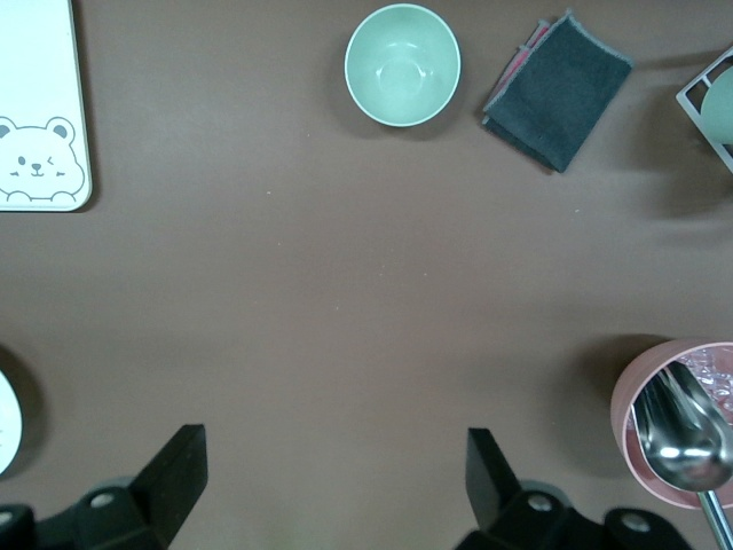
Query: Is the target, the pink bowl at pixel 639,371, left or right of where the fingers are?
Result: right
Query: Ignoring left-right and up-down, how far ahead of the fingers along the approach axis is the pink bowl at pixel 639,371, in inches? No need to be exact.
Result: 12 in
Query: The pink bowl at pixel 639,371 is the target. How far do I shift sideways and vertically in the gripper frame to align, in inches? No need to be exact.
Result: 12 in to the right, 3 in down
